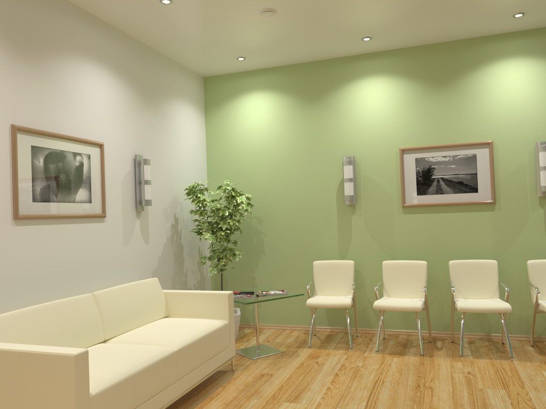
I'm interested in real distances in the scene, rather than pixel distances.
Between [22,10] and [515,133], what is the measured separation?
4849mm

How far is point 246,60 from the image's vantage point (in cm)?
579

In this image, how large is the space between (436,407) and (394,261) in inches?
83.1

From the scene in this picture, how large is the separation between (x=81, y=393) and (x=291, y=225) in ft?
12.2

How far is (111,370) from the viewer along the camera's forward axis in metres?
2.94

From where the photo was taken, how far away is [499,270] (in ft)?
17.0

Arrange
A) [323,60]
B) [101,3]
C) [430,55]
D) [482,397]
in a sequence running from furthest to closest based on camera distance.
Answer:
[323,60] → [430,55] → [101,3] → [482,397]

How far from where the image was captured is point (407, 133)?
5.51m

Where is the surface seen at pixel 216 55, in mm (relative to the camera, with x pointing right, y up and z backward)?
(-660, 1754, -5544)

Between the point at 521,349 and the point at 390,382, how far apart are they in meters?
1.72

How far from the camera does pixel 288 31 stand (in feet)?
16.1

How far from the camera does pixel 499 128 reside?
5.19 m

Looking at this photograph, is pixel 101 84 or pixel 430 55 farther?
pixel 430 55

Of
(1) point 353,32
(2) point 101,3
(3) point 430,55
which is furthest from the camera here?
(3) point 430,55

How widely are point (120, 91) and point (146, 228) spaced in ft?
4.66

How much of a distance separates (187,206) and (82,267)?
192cm

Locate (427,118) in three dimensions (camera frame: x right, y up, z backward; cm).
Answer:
(178, 99, -544)

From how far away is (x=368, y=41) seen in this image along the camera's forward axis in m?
5.28

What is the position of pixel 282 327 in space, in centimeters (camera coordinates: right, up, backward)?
(12, -156, -598)

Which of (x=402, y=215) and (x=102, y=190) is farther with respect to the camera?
(x=402, y=215)

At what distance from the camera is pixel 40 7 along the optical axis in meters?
3.76

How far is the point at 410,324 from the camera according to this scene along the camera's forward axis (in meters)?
5.48

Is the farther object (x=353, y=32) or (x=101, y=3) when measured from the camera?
(x=353, y=32)
